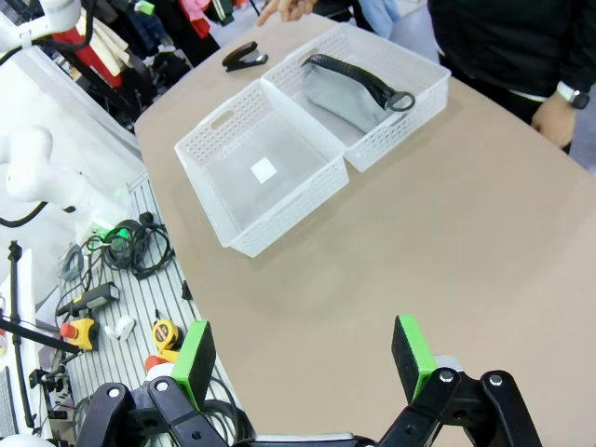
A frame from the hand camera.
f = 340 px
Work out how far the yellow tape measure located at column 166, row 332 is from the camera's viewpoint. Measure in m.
The depth is 0.645m.
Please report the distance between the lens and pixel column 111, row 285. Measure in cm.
Somewhere near 79.9cm.
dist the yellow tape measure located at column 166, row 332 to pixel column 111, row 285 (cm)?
It comes to 27.8cm.
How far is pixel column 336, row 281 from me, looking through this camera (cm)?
45.2cm from the camera.
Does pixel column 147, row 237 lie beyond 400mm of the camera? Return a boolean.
True
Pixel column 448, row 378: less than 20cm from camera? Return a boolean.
True
